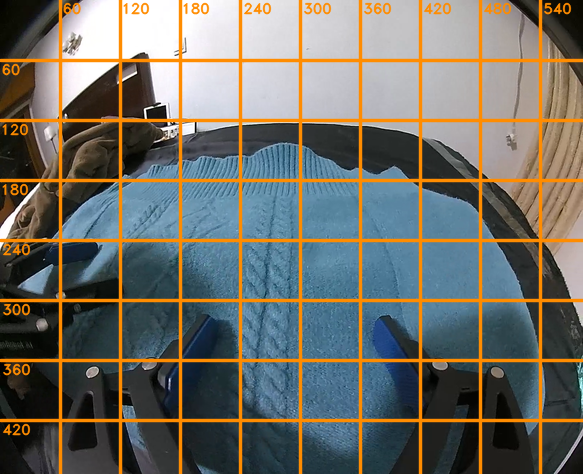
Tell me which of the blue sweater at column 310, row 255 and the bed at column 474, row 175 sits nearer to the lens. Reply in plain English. The blue sweater is nearer.
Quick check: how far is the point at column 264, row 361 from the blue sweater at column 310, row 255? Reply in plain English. About 2.9in, straight-line.
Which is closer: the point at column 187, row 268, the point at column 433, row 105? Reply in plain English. It's the point at column 187, row 268.
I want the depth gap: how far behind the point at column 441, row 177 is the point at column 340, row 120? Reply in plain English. Just about 19.6in.
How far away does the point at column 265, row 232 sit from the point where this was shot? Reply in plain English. Approximately 6.3in.
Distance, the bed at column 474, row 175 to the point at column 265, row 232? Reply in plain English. About 16.9in, straight-line.
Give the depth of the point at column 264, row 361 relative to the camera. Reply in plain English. It's roughly 3.8in from the lens.
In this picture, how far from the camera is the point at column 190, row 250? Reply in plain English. That's 5.8in.
